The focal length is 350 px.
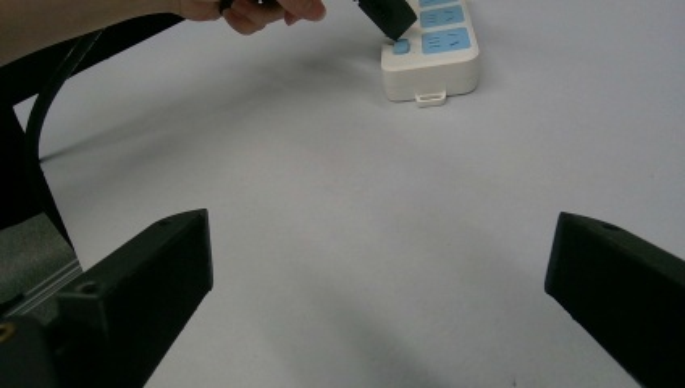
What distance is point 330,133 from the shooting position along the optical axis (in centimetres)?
27.0

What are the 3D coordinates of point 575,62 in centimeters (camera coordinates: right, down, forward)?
(17.2, -9.6, 25.5)

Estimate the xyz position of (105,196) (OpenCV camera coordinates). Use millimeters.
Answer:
(-193, 2, 286)

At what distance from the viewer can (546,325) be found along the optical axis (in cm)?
14.9

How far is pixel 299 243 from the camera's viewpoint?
210mm

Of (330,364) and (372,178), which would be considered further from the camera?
(372,178)

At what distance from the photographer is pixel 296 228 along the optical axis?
8.57 inches

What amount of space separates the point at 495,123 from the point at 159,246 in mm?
222

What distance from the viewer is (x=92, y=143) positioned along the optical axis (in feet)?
1.144

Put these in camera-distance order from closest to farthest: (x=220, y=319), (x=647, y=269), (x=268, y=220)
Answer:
1. (x=647, y=269)
2. (x=220, y=319)
3. (x=268, y=220)

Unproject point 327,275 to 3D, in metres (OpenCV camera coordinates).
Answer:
(-0.008, 0.045, 0.191)

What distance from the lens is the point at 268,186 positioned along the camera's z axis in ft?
0.815

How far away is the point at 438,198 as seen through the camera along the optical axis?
0.207 meters

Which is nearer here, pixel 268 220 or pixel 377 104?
pixel 268 220

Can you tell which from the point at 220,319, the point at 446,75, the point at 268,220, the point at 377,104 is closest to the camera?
the point at 220,319

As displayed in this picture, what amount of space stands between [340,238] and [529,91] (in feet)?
0.562

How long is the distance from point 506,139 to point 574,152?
1.49 inches

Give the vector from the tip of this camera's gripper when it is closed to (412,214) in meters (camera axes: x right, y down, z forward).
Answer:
(0.032, 0.005, 0.092)

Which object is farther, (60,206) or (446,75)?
(60,206)

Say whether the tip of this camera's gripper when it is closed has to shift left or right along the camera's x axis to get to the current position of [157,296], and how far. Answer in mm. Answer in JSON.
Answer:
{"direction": "left", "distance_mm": 47}

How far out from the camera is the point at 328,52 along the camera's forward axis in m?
0.355

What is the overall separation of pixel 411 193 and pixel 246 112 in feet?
0.598

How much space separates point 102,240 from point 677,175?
355 millimetres

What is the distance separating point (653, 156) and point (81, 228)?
379 mm

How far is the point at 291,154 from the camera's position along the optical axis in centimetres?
26.5

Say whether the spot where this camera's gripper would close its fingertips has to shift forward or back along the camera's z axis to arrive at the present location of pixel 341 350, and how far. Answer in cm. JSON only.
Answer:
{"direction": "forward", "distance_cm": 5.2}

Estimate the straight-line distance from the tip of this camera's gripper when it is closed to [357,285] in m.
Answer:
0.082
